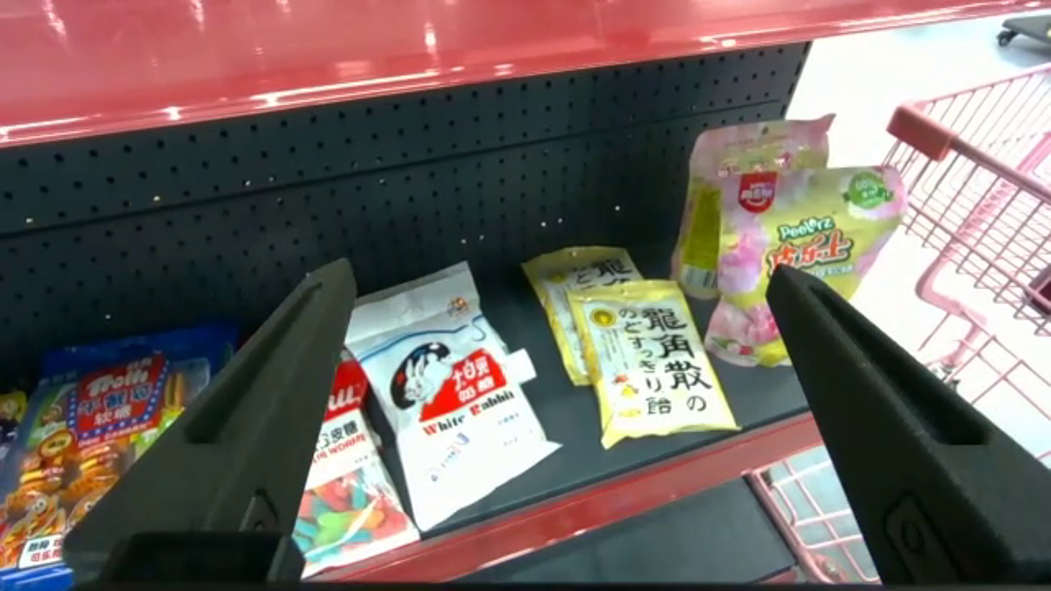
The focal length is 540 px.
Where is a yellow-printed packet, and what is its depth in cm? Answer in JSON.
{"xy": [657, 361], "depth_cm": 54.4}
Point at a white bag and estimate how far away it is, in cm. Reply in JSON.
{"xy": [454, 403], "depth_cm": 49.2}
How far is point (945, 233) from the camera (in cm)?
52.8
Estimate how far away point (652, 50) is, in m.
0.180
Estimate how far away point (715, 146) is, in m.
0.518
